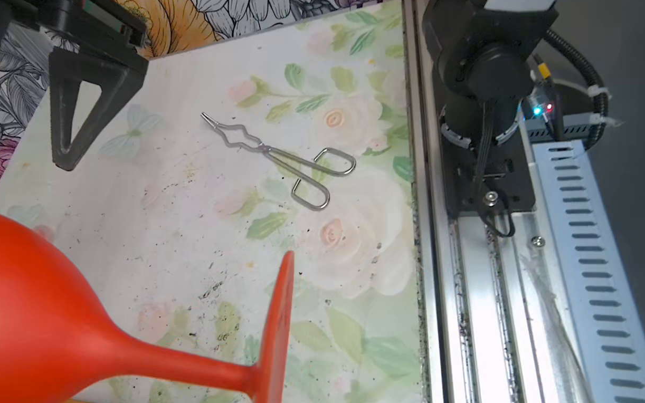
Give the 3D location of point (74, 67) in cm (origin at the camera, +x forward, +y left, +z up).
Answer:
(21.6, 16.4, 8.3)

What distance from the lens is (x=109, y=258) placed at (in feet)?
1.41

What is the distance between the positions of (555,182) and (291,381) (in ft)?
0.98

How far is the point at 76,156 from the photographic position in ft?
0.70

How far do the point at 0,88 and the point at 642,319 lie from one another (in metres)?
0.95

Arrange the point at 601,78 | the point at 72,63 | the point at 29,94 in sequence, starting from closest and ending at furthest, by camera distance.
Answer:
1. the point at 72,63
2. the point at 601,78
3. the point at 29,94

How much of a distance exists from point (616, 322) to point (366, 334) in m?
0.18

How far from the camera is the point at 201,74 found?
0.58m

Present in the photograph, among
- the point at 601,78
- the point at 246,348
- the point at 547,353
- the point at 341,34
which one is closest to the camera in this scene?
the point at 547,353

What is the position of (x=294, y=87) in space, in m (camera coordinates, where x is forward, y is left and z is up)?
(0.516, 0.045, 0.149)

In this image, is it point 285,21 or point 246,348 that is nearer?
point 246,348

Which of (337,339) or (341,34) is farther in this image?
(341,34)

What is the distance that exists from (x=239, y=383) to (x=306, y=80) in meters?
0.47

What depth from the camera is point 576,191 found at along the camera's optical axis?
0.37 metres

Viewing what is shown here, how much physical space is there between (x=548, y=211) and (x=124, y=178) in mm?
517

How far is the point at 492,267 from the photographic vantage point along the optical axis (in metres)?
0.35

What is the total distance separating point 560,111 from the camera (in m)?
0.41

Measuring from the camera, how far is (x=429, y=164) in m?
0.41

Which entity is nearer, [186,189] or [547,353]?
[547,353]

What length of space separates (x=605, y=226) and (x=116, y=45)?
399 millimetres

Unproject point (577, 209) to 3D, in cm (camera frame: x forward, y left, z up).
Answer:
(36.2, -21.6, -0.9)

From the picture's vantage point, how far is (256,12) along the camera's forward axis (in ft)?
2.15

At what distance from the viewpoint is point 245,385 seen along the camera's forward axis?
0.302 feet
